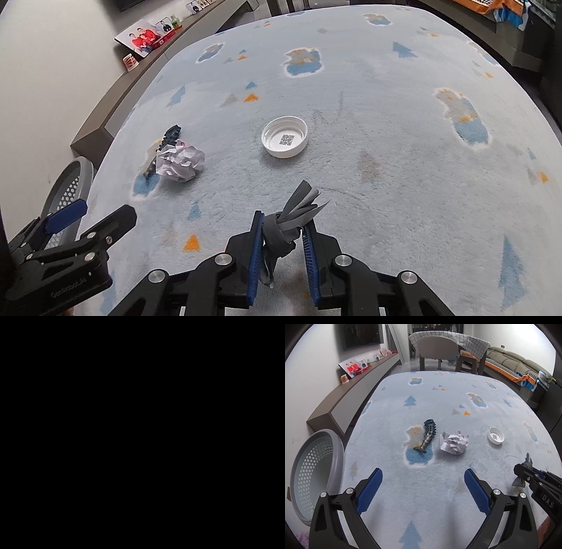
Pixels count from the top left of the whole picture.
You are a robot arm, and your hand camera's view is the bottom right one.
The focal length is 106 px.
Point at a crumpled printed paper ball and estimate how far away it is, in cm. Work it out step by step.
Location: (454, 443)
Edge pixels: (438, 440), (468, 444)
Size in pixels = sqrt((468 - 438)**2 + (444 - 440)**2) = 30 px
True size ~ 4.9 cm
Depth = focal length * true size / size in pixels = 106 * 4.9 / 30 = 17.3 cm
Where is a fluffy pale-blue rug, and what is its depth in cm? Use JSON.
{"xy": [440, 497], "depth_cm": 13.2}
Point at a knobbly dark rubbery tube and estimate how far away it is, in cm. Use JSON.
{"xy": [427, 435], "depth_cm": 18.7}
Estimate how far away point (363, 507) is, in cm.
6.0
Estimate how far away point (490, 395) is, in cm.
31.4
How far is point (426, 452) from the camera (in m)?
0.18
